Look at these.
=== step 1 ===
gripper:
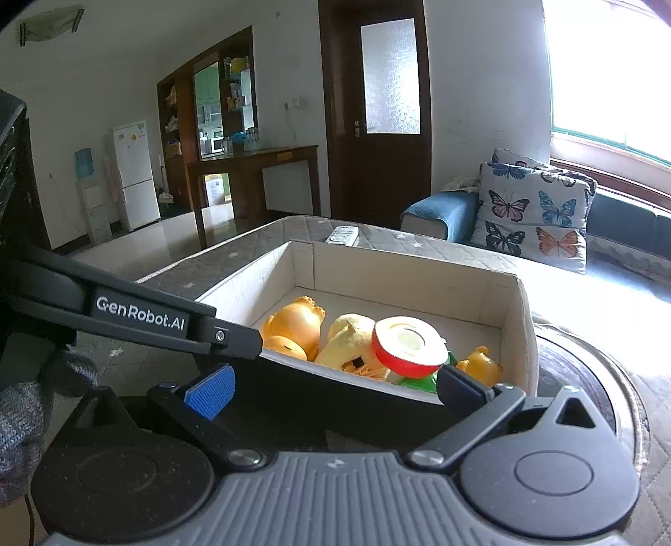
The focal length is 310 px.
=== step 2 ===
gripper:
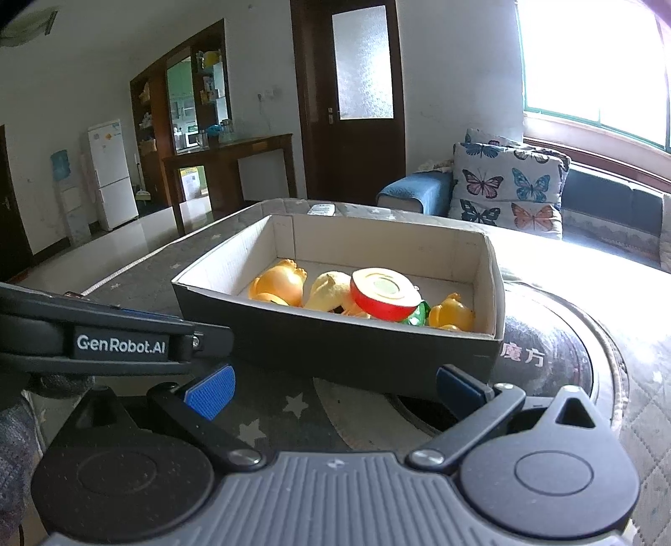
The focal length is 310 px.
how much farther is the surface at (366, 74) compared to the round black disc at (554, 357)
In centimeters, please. 179.3 cm
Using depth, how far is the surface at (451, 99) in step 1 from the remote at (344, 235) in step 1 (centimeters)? 164.9 cm
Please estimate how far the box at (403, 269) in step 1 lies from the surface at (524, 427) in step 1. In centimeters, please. 28.1 cm
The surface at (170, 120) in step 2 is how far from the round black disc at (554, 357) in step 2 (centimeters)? 446.8 cm
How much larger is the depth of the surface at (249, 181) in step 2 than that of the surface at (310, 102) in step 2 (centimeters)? 59.3 cm
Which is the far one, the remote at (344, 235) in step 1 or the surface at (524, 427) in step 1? The remote at (344, 235) in step 1
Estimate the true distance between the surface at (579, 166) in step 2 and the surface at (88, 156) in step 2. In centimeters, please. 484.1 cm
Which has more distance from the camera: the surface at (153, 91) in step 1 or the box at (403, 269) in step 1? The surface at (153, 91) in step 1
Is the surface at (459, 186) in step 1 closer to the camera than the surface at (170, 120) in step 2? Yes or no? Yes
